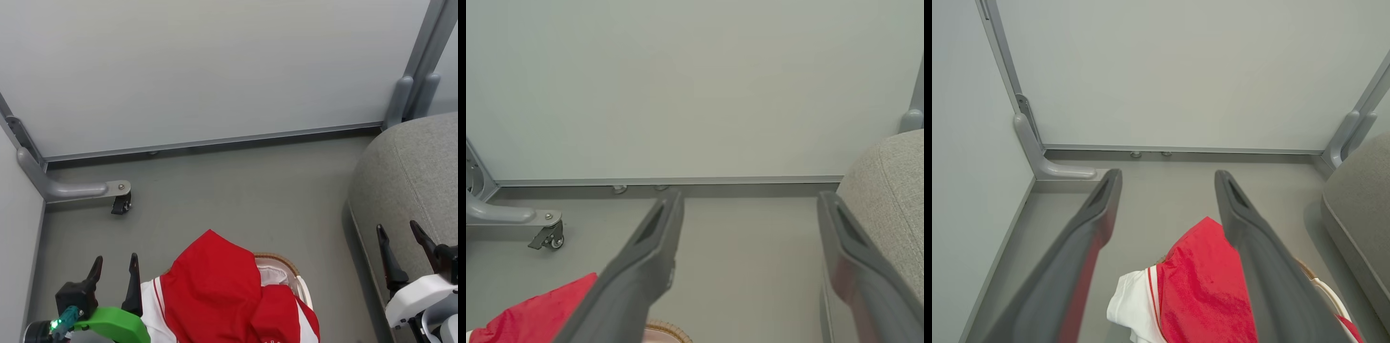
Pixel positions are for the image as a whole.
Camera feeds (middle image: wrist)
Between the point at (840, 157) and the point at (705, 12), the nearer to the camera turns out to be the point at (705, 12).
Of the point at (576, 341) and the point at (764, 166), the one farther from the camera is the point at (764, 166).
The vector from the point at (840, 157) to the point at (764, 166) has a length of 16.0 cm.
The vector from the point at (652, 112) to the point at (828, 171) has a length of 39.3 cm.
